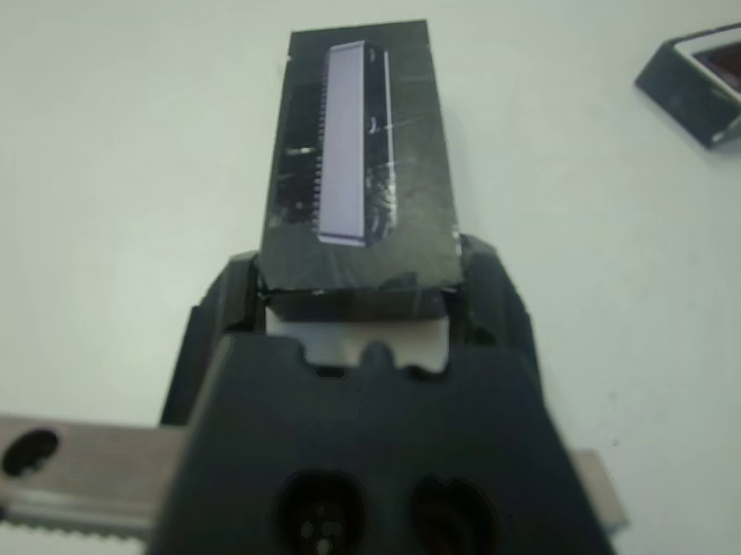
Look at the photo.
1. Tell me how far into the scene the flat black rectangular lid sits, measured from the camera.
approximately 94 mm
2. What's the grasp width for the flat black rectangular lid?
approximately 52 mm
